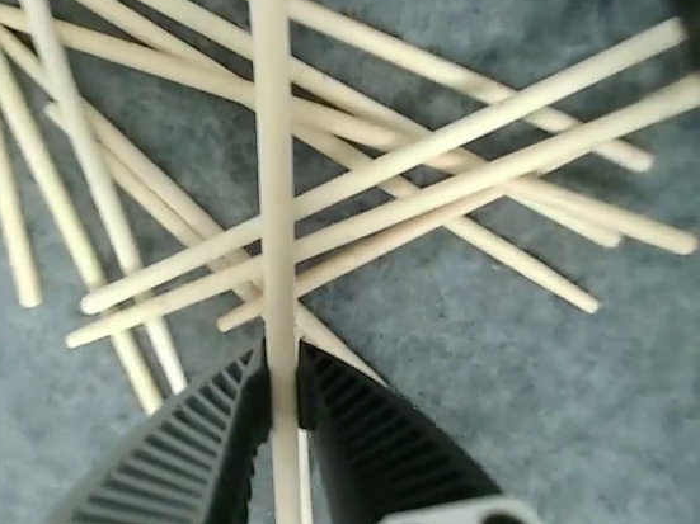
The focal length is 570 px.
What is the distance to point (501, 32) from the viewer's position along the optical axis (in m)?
0.146

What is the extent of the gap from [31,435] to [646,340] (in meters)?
0.198

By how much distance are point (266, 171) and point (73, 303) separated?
102mm

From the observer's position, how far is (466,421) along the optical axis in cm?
18.1

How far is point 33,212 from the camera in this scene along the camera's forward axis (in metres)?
0.170

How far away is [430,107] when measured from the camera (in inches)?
6.01

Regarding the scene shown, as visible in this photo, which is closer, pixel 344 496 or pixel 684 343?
pixel 344 496

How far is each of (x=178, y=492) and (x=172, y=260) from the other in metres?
0.092

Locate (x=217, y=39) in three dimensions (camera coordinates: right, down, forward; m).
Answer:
(-0.034, -0.058, 0.149)

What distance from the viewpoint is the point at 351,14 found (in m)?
0.146

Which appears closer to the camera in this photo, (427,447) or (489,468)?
(427,447)

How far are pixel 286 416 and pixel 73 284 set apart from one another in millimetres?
90

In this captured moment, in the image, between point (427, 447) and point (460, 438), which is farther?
point (460, 438)

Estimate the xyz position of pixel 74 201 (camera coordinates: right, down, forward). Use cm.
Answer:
(-8.2, -1.8, 16.8)

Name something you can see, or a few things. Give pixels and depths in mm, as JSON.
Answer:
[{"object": "grey carpet", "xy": [588, 443], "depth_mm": 181}]

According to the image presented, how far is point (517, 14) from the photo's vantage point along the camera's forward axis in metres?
0.144

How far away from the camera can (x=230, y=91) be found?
0.503 feet

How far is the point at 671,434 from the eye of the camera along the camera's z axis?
0.179m
